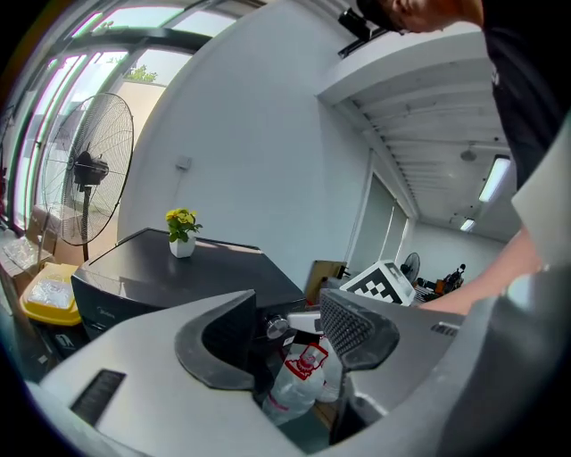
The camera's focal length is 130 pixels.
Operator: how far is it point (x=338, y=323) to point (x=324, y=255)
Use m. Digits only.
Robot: 1.52
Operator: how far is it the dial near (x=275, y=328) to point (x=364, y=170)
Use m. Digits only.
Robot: 2.05
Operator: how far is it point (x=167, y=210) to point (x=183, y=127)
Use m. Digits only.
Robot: 0.56
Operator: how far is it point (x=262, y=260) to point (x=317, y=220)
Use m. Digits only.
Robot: 0.89
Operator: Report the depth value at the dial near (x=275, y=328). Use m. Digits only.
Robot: 0.28
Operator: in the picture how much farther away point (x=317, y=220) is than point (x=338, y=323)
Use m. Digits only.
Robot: 1.27
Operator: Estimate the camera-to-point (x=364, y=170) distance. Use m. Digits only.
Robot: 1.66
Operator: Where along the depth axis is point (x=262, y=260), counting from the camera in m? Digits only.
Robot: 0.58
